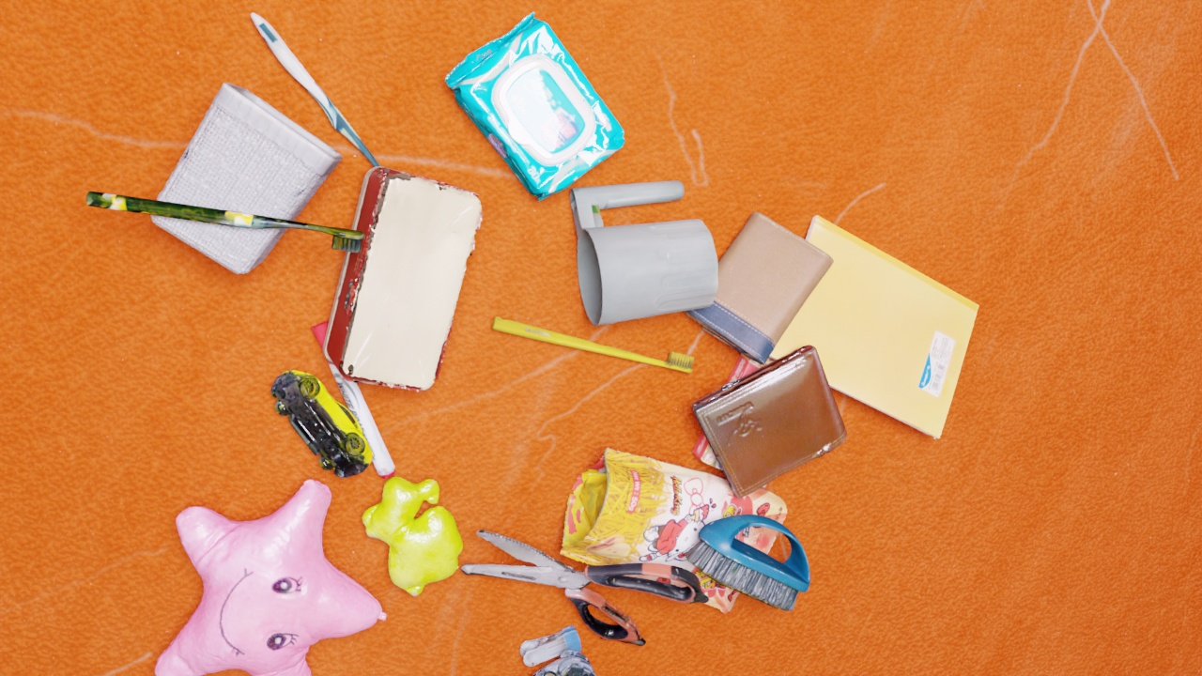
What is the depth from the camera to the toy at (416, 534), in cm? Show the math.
Edge pixels: (387, 479), (442, 580)
Physical span across the line of sight ≈ 10.1 cm
Apparent span = √((442 − 387)² + (580 − 479)²) = 115 px
Focal length ≈ 860 px
Depth = focal length × physical span ÷ apparent span = 860 × 10.1 ÷ 115 = 75.5 cm
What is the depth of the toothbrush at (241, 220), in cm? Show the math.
Edge pixels: (86, 194), (362, 243)
Physical span across the line of sight ≈ 19.9 cm
Apparent span = √((362 − 86)² + (243 − 194)²) = 280 px
Depth = focal length × physical span ÷ apparent span = 860 × 19.9 ÷ 280 = 61.1 cm
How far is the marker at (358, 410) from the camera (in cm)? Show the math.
Edge pixels: (319, 322), (389, 477)
Physical span across the line of sight ≈ 14.4 cm
Apparent span = √((389 − 319)² + (477 − 322)²) = 170 px
Depth = focal length × physical span ÷ apparent span = 860 × 14.4 ÷ 170 = 72.8 cm
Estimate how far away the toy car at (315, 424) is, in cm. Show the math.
Edge pixels: (282, 373), (362, 471)
Physical span across the line of sight ≈ 10.6 cm
Apparent span = √((362 − 282)² + (471 − 373)²) = 127 px
Depth = focal length × physical span ÷ apparent span = 860 × 10.6 ÷ 127 = 71.8 cm
